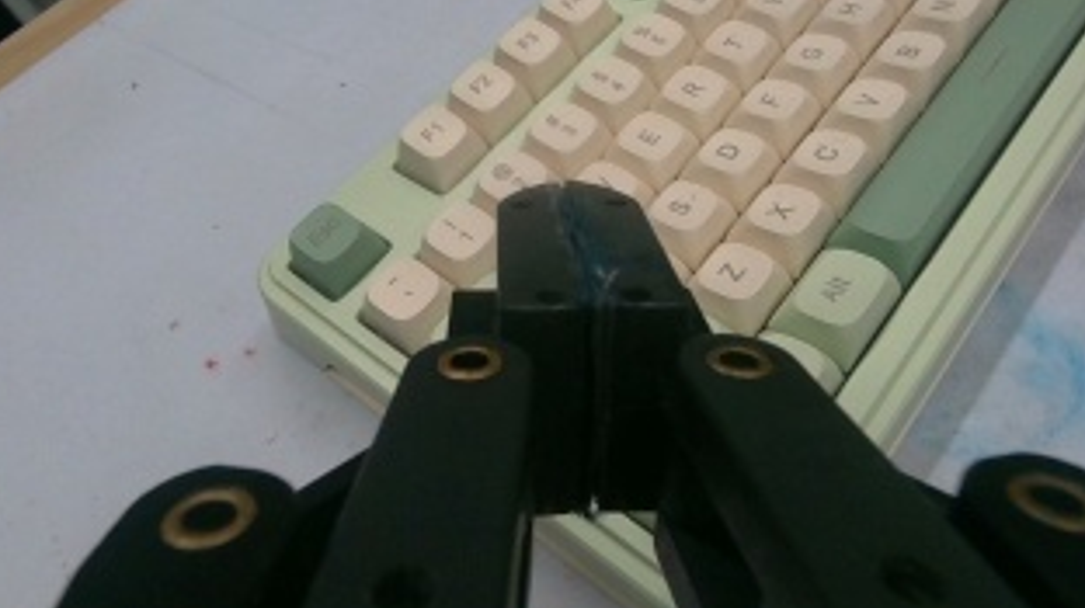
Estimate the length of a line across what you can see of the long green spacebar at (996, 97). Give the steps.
Physical size ≈ 1.7 cm
Edges: (958, 70), (1020, 115)
Size in the image = √((1020 - 958)² + (115 - 70)²) = 77 px
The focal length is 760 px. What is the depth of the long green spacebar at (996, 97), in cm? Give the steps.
Distance from the camera = focal length · physical size / size in the image = 760 · 1.7 / 77 = 16.8 cm
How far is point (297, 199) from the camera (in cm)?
24.8
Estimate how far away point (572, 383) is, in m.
0.085
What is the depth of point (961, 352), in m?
0.164
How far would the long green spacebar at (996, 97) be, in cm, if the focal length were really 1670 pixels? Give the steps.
Distance from the camera = focal length · physical size / size in the image = 1670 · 1.7 / 77 = 36.9 cm
